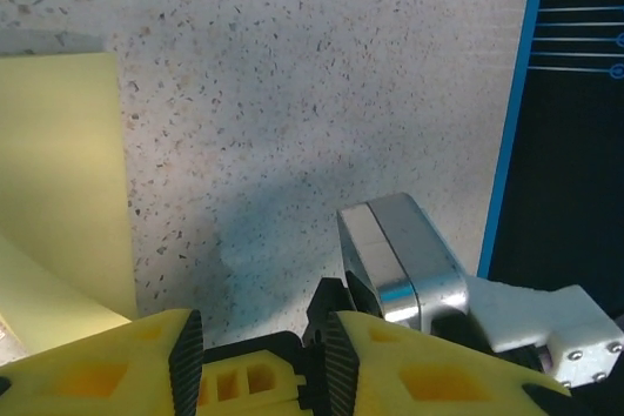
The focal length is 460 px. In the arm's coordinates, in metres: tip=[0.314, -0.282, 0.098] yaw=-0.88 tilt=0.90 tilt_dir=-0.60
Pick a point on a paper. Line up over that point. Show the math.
Paper: pixel (4, 147)
Spot straight below the gripper: (63, 229)
Error right in the image ≈ -0.013 m
Error up in the image ≈ 0.029 m
Image right, in the arm's axes = (cos(yaw), sin(yaw)) = (cos(-0.88), sin(-0.88)) = (0.637, -0.771)
Image up, in the arm's axes = (-sin(yaw), cos(yaw)) = (0.771, 0.637)
Move = error right × image right + error up × image up = -0.013 × (0.637, -0.771) + 0.029 × (0.771, 0.637) = (0.014, 0.028) m
New position = tip + move = (0.314, -0.282) + (0.014, 0.028) = (0.328, -0.254) m
Length of the move = √(0.014² + 0.028²) = 0.031 m
Lined up before moving (within 0.02 m)? 0.031 ≥ 0.02, so no
